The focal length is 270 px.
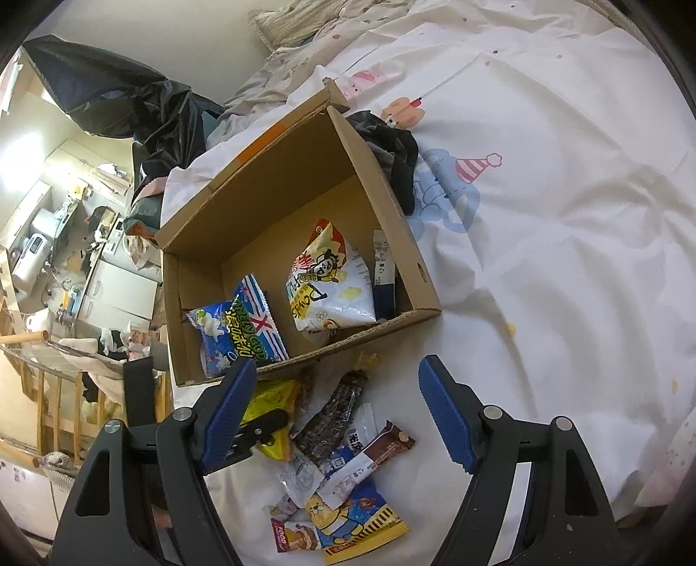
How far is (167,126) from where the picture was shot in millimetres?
630

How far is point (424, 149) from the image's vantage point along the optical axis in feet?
0.905

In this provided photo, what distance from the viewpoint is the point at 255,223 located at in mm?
320

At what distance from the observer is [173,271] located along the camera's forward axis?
309mm

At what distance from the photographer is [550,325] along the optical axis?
14.3cm

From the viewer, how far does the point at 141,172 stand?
599mm

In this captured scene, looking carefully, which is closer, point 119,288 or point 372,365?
point 372,365

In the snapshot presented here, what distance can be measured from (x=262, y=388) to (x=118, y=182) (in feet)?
11.089

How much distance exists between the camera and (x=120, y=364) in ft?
3.654

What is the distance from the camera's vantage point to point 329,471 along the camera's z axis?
17.9 centimetres

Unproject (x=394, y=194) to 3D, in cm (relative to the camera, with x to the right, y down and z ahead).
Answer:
(5.8, -9.5, 25.2)

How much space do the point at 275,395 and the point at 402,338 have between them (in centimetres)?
13.0

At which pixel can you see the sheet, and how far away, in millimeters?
[544,196], 169 millimeters

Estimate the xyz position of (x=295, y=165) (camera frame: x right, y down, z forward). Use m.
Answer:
(-0.042, -0.124, 0.244)

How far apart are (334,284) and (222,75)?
5.276 feet

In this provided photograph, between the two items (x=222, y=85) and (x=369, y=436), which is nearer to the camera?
(x=369, y=436)

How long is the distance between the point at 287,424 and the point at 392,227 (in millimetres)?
187

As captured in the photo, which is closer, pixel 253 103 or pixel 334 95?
pixel 334 95
